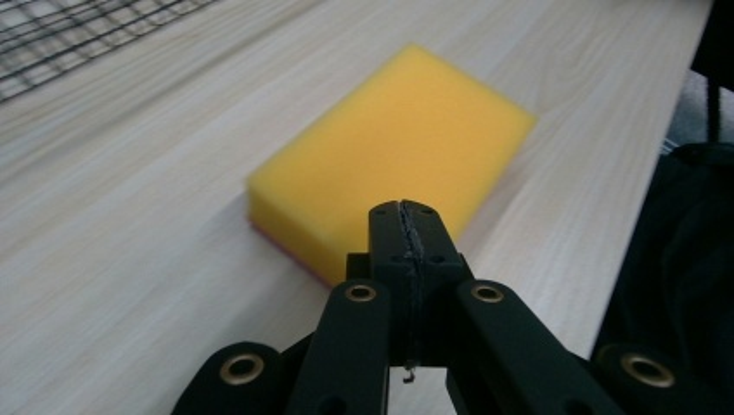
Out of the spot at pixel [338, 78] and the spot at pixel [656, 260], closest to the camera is the spot at pixel [338, 78].
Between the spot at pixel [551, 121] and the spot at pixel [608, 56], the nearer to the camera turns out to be the spot at pixel [551, 121].
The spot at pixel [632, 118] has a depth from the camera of 9 in.
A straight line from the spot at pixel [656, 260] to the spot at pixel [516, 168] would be 6 in long.
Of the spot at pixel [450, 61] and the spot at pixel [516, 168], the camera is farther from the spot at pixel [450, 61].
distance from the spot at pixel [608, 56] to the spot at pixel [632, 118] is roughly 2 in
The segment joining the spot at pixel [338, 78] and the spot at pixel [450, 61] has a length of 3 in.
